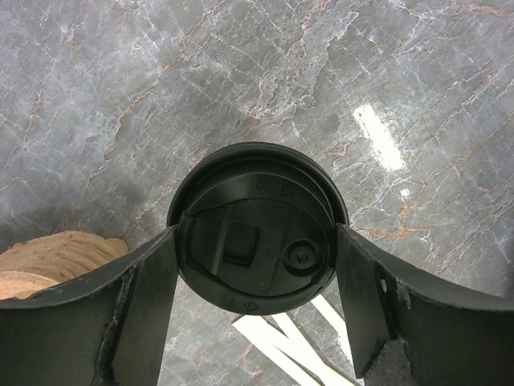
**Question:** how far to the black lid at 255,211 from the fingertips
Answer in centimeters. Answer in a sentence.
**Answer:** The distance from the fingertips to the black lid at 255,211 is 1.8 centimeters.

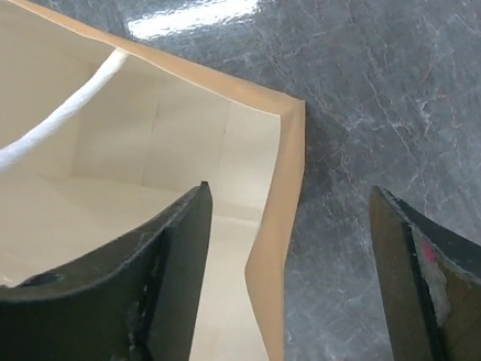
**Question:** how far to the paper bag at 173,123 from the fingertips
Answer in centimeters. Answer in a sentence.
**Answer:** The distance from the fingertips to the paper bag at 173,123 is 28.4 centimeters.

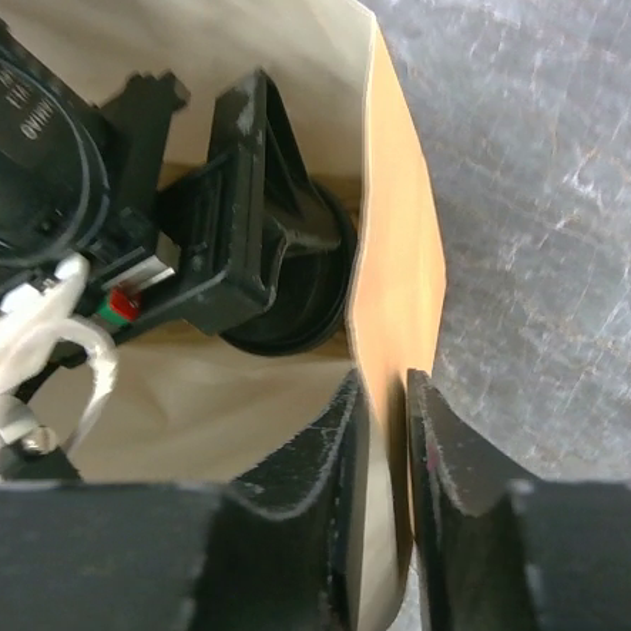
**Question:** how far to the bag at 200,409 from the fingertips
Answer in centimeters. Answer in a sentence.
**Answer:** The distance from the fingertips to the bag at 200,409 is 20.9 centimeters.

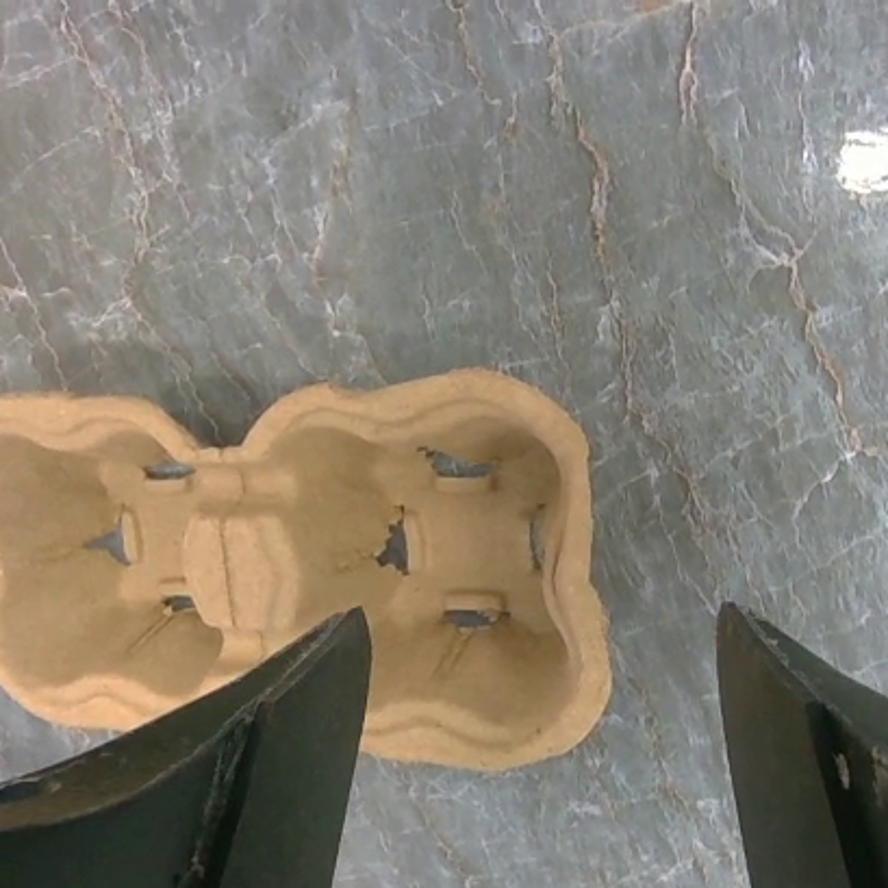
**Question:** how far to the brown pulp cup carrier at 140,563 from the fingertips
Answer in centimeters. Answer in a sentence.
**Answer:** The distance from the fingertips to the brown pulp cup carrier at 140,563 is 20.6 centimeters.

